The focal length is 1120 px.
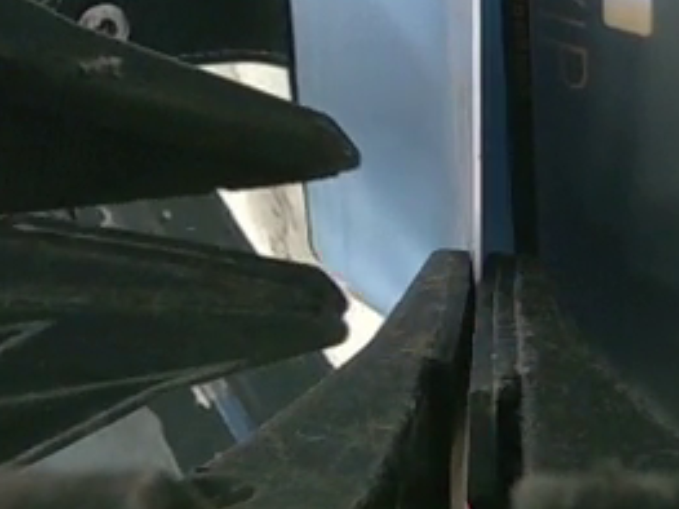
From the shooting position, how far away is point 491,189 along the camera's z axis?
6.59 inches

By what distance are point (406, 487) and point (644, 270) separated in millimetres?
76

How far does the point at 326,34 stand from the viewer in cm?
21.0

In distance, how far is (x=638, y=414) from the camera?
0.088m

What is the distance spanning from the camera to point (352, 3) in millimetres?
200

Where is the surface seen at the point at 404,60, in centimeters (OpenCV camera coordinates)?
(1.1, -3.3, 19.0)

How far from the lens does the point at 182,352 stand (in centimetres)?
16.1

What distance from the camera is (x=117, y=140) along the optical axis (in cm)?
16.9

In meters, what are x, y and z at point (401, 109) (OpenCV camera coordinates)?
(0.011, -0.025, 0.195)

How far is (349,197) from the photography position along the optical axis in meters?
0.221

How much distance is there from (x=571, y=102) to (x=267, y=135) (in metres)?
0.046

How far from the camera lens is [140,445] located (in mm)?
411

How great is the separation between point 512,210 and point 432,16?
35 mm

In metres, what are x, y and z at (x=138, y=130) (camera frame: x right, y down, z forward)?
(-0.028, -0.018, 0.167)

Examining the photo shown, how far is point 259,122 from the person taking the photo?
166mm
